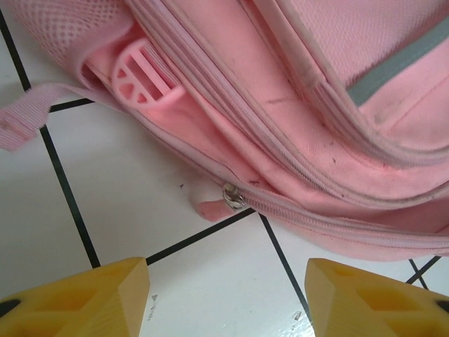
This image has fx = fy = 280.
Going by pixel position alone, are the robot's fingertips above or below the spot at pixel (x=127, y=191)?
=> below
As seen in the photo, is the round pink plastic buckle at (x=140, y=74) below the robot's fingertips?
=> no
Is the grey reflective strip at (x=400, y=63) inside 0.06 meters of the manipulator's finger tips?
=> no
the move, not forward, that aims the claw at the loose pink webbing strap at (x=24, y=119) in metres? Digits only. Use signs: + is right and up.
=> [-0.108, 0.031]
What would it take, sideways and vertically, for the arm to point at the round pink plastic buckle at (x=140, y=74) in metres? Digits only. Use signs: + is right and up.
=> [-0.040, 0.055]
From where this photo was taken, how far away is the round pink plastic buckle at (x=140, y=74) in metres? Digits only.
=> 0.129
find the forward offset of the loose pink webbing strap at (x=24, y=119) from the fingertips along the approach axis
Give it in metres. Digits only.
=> 0.075
